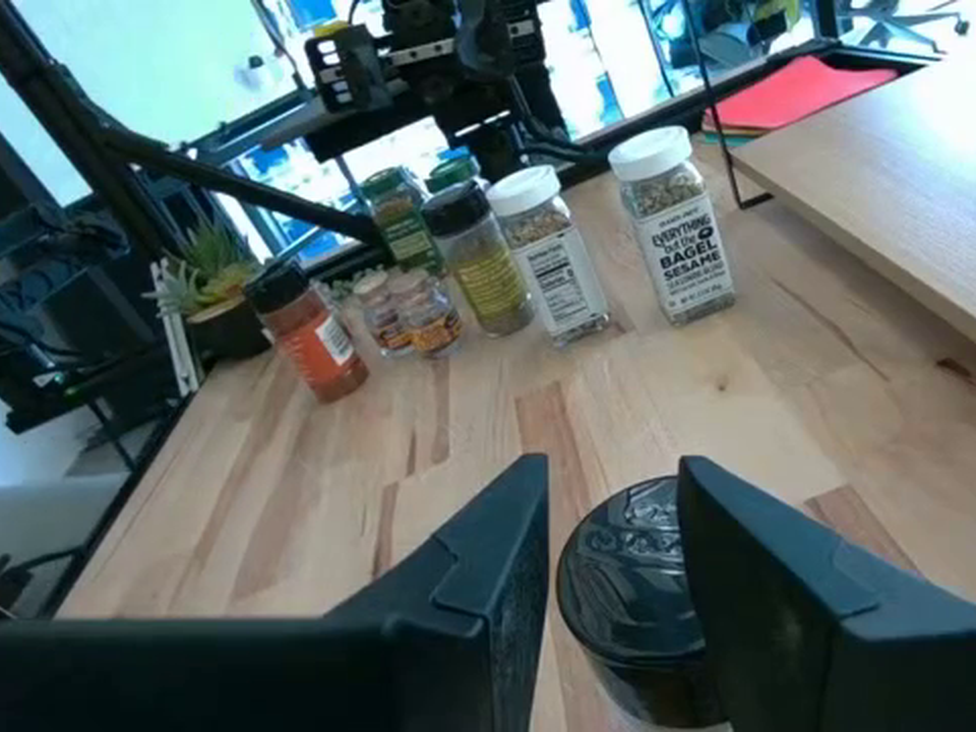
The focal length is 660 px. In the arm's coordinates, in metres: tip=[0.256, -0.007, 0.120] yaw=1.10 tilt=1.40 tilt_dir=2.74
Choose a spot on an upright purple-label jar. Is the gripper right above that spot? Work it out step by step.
Upright purple-label jar: pixel (635, 580)
Going straight down, the gripper lands at: (659, 576)
Offset right in the image ≈ -0.005 m
Offset up in the image ≈ 0.001 m
Image right, in the arm's axes = (cos(yaw), sin(yaw)) = (cos(1.10), sin(1.10)) = (0.454, 0.891)
Image up, in the arm's axes = (-sin(yaw), cos(yaw)) = (-0.891, 0.454)
Move = offset right · image right + offset up · image up = -0.005 · (0.454, 0.891) + 0.001 · (-0.891, 0.454) = (-0.003, -0.004) m
Target = tip + move = (0.256, -0.007) + (-0.003, -0.004) = (0.253, -0.011) m
Length of the move = √((-0.003)² + (-0.004)²) = 0.005 m
Lined up (within 0.02 m)? 0.005 < 0.02, so yes
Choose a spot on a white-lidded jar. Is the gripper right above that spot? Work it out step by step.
White-lidded jar: pixel (686, 234)
Going straight down, the gripper lands at: (659, 576)
Offset right in the image ≈ 0.040 m
Offset up in the image ≈ 0.275 m
Image right, in the arm's axes = (cos(yaw), sin(yaw)) = (cos(1.10), sin(1.10)) = (0.454, 0.891)
Image up, in the arm's axes = (-sin(yaw), cos(yaw)) = (-0.891, 0.454)
Move = offset right · image right + offset up · image up = 0.040 · (0.454, 0.891) + 0.275 · (-0.891, 0.454) = (-0.227, 0.160) m
Target = tip + move = (0.256, -0.007) + (-0.227, 0.160) = (0.029, 0.153) m
Length of the move = √((-0.227)² + 0.160²) = 0.278 m
Lined up (within 0.02 m)? 0.278 ≥ 0.02, so no
